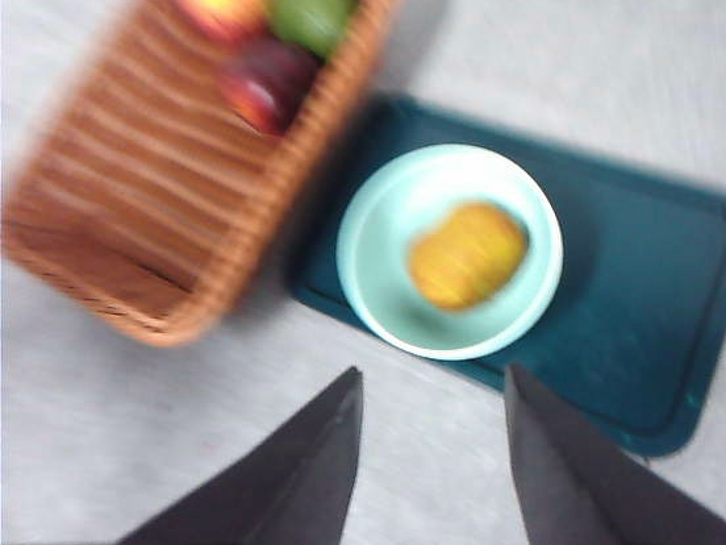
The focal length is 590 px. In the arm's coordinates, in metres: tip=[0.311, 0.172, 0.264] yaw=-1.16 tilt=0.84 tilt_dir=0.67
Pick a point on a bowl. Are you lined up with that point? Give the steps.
Bowl: at (404, 199)
Where the gripper would land if lowered straight down: (541, 470)
Error right in the image ≈ -0.068 m
Error up in the image ≈ 0.151 m
Image right, in the arm's axes = (cos(yaw), sin(yaw)) = (cos(-1.16), sin(-1.16)) = (0.399, -0.917)
Image up, in the arm's axes = (-sin(yaw), cos(yaw)) = (0.917, 0.399)
Move = error right * image right + error up * image up = -0.068 * (0.399, -0.917) + 0.151 * (0.917, 0.399) = (0.111, 0.123) m
Target = tip + move = (0.311, 0.172) + (0.111, 0.123) = (0.422, 0.295) m
Distance to move = sqrt(0.111^2 + 0.123^2) = 0.166 m
Lined up (within 0.02 m)? 0.166 >= 0.02, so no
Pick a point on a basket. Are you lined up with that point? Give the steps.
Basket: at (150, 199)
Where the gripper would land if lowered straight down: (541, 470)
Error right in the image ≈ -0.274 m
Error up in the image ≈ 0.188 m
Image right, in the arm's axes = (cos(yaw), sin(yaw)) = (cos(-1.16), sin(-1.16)) = (0.399, -0.917)
Image up, in the arm's axes = (-sin(yaw), cos(yaw)) = (0.917, 0.399)
Move = error right * image right + error up * image up = -0.274 * (0.399, -0.917) + 0.188 * (0.917, 0.399) = (0.063, 0.326) m
Target = tip + move = (0.311, 0.172) + (0.063, 0.326) = (0.374, 0.498) m
Distance to move = sqrt(0.063^2 + 0.326^2) = 0.332 m
Lined up (within 0.02 m)? 0.332 >= 0.02, so no
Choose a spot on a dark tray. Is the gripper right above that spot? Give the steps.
Dark tray: at (626, 340)
Where the gripper would land if lowered straight down: (541, 470)
Error right in the image ≈ 0.053 m
Error up in the image ≈ 0.070 m
Image right, in the arm's axes = (cos(yaw), sin(yaw)) = (cos(-1.16), sin(-1.16)) = (0.399, -0.917)
Image up, in the arm's axes = (-sin(yaw), cos(yaw)) = (0.917, 0.399)
Move = error right * image right + error up * image up = 0.053 * (0.399, -0.917) + 0.070 * (0.917, 0.399) = (0.085, -0.021) m
Target = tip + move = (0.311, 0.172) + (0.085, -0.021) = (0.396, 0.151) m
Distance to move = sqrt(0.085^2 + (-0.021)^2) = 0.088 m
Lined up (within 0.02 m)? 0.088 >= 0.02, so no
